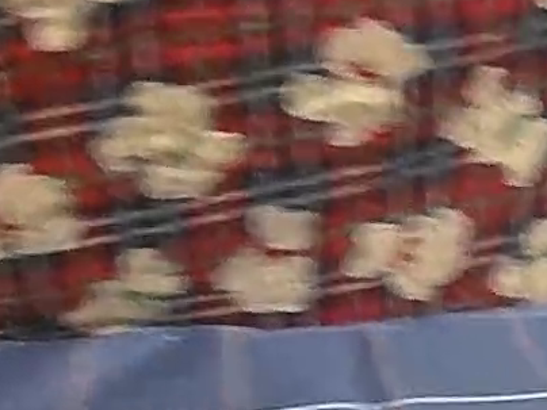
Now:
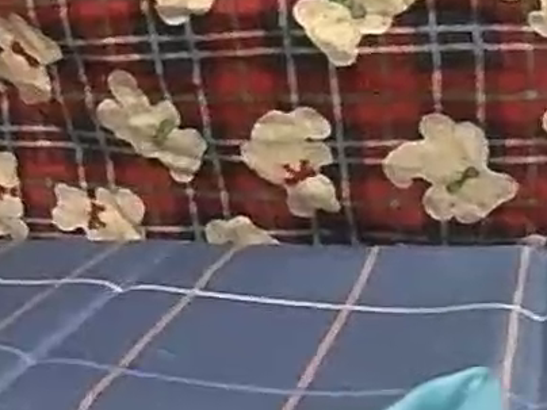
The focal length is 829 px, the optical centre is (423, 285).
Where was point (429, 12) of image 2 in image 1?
out of view
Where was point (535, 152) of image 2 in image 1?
out of view
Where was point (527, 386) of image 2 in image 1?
out of view
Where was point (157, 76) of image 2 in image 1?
out of view
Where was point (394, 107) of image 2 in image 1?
out of view
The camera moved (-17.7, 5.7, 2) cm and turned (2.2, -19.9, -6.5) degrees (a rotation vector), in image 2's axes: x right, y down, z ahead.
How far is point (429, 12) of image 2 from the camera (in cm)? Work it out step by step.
Same point in image 1: out of view, so can't triangulate
Depth ≈ 44.5 cm
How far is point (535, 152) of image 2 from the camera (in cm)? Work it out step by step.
Same point in image 1: out of view, so can't triangulate
Depth ≈ 47.6 cm
